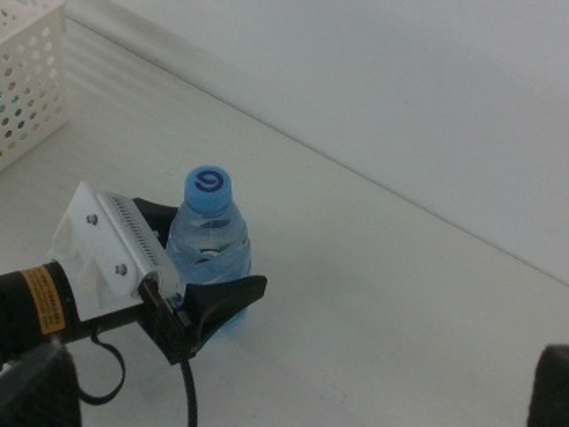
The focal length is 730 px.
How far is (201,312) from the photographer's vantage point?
1.595 ft

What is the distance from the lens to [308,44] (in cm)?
67.4

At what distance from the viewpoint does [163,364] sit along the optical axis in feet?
1.915

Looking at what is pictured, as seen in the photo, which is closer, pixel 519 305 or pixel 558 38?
pixel 558 38

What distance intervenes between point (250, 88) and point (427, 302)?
0.282m

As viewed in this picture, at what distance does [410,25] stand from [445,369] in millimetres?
282

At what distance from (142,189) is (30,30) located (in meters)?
0.177

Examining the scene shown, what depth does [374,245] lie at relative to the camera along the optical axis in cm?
69.1

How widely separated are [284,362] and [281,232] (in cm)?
13.7

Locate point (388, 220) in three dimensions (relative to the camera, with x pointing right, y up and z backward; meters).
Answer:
(0.100, -0.007, -0.713)

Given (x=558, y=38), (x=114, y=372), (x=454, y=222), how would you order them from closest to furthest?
(x=558, y=38) → (x=114, y=372) → (x=454, y=222)

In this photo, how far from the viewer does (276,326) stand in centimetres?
62.0

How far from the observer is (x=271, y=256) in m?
0.668

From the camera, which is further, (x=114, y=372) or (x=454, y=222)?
(x=454, y=222)

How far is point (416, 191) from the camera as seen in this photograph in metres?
0.718

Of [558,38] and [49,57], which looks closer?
[558,38]

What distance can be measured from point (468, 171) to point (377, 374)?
200 millimetres

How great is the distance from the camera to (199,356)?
593mm

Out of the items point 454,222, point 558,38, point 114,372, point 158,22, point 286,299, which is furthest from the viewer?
point 158,22

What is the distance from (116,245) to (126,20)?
0.432 metres

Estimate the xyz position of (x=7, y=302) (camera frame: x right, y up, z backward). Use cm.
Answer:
(-16.9, -5.4, -44.3)

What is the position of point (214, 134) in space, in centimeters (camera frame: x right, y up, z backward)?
(-7.3, 8.2, -76.4)

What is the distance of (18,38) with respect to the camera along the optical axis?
60.6 centimetres
